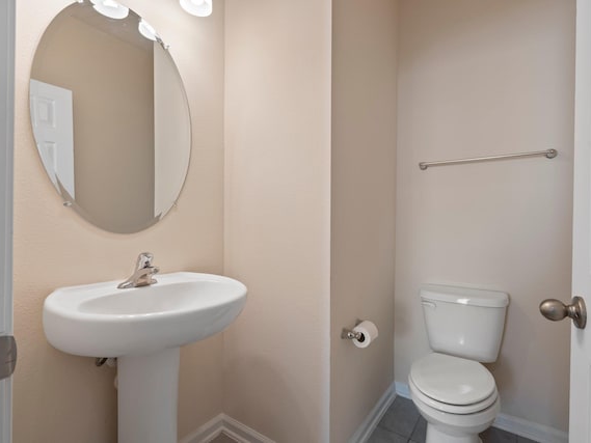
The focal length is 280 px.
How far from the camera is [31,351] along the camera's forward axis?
89 centimetres

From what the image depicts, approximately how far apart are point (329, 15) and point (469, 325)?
1.58m

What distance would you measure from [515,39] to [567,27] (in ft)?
0.65

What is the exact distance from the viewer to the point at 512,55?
1.47 meters

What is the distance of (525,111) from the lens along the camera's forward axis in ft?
4.74

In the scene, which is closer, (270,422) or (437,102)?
(270,422)

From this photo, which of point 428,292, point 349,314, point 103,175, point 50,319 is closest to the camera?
point 50,319

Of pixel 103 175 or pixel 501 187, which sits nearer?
pixel 103 175

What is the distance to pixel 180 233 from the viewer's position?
1278 millimetres

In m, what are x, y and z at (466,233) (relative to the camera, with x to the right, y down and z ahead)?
(0.97, 0.07, 1.59)

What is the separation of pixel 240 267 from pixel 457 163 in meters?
1.35

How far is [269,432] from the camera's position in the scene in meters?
1.30

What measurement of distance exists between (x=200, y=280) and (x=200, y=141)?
26.6 inches

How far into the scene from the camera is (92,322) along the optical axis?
0.70 m

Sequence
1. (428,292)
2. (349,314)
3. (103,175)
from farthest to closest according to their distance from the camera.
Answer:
(428,292)
(349,314)
(103,175)

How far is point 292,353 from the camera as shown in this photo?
1256 mm

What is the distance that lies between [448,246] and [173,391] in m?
1.54

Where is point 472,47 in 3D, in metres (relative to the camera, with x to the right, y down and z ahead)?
(1.00, -0.99, 1.58)

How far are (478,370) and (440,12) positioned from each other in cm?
197

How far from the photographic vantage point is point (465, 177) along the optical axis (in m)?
1.59

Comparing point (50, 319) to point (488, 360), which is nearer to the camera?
point (50, 319)

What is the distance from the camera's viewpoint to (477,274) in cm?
156

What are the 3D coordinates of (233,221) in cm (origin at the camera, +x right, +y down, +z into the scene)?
(-32, 0, 145)
